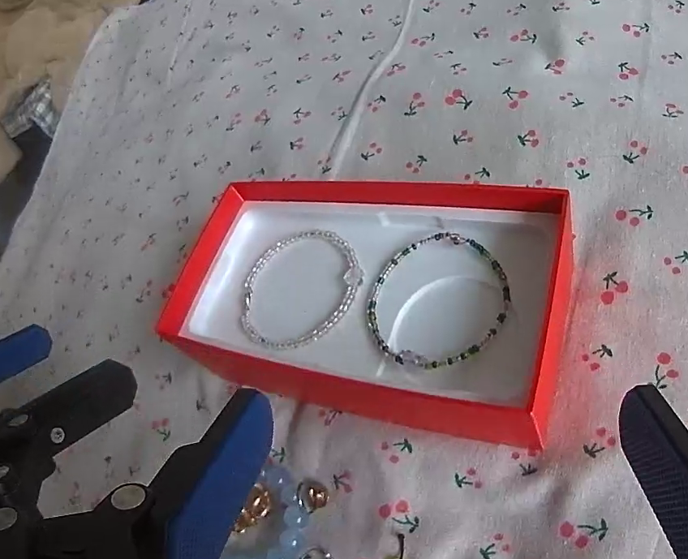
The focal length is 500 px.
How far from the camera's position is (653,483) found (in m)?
0.082

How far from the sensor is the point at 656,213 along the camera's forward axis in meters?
0.206

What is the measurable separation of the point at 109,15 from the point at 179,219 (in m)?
0.582

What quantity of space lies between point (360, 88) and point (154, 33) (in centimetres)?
37.8

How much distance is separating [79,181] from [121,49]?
0.800ft

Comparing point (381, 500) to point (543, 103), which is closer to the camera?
point (381, 500)

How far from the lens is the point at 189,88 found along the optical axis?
17.94 inches

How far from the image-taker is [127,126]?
1.659 ft

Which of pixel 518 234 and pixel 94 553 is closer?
pixel 94 553

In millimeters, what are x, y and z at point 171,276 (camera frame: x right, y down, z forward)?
(-117, -1, 324)

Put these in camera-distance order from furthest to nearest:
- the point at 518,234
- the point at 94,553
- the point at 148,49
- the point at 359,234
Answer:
1. the point at 148,49
2. the point at 359,234
3. the point at 518,234
4. the point at 94,553

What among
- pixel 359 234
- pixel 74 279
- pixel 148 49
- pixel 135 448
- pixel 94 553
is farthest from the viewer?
pixel 148 49

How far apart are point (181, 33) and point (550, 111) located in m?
0.451

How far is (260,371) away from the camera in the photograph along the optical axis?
8.63 inches

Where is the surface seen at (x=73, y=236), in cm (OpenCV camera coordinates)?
(-26.5, -3.7, 43.3)

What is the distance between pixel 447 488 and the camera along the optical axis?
0.642 feet

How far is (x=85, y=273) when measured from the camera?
15.25 inches

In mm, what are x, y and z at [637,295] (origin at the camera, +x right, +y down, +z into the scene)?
(129, 8, 194)

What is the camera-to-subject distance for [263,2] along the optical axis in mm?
441

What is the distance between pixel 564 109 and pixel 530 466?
0.617 ft

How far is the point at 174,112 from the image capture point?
44.4 centimetres

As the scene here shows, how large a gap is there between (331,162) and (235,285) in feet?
0.349

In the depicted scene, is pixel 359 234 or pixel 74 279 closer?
pixel 359 234
